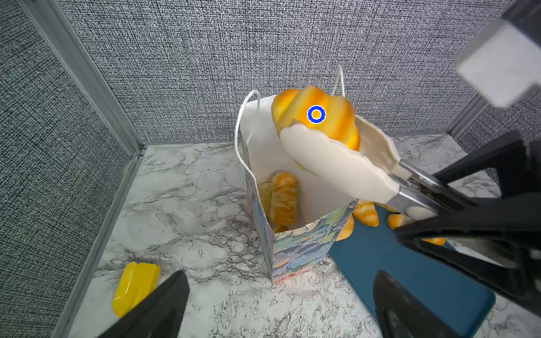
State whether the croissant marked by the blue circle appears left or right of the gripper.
Right

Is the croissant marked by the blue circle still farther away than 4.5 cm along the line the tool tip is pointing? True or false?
True

